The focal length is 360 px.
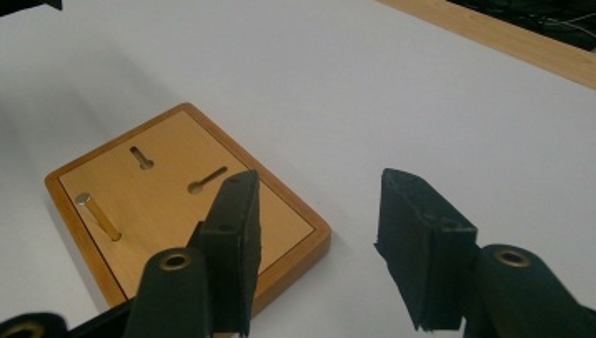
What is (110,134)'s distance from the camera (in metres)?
0.305

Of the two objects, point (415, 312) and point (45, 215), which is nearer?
point (415, 312)

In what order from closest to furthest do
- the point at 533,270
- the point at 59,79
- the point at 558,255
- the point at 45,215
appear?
1. the point at 533,270
2. the point at 558,255
3. the point at 45,215
4. the point at 59,79

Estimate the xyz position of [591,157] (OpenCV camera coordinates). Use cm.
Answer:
(21.1, -0.8, 26.4)

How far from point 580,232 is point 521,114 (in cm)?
10.9

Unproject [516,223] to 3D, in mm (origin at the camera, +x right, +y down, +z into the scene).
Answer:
(140, 35, 233)

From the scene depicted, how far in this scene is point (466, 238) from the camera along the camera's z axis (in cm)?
7.1

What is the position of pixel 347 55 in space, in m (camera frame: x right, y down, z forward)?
(0.049, -0.114, 0.365)

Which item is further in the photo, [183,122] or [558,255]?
[183,122]

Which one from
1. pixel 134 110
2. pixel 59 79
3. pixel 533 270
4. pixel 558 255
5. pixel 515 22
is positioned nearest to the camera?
pixel 533 270

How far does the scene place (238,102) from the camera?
326 millimetres

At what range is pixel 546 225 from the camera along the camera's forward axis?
23.1 centimetres

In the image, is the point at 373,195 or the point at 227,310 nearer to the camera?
the point at 227,310

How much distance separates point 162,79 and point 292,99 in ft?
0.440

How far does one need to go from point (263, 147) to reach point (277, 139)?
1.4 centimetres

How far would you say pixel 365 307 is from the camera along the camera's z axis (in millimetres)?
204

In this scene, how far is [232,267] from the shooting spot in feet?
0.232

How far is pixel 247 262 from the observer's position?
0.242 ft

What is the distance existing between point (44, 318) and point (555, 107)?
35.6 cm

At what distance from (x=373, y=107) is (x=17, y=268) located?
0.936ft

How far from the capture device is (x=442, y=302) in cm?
7.5

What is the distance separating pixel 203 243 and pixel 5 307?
22.0 cm

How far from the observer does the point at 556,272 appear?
8.33 inches
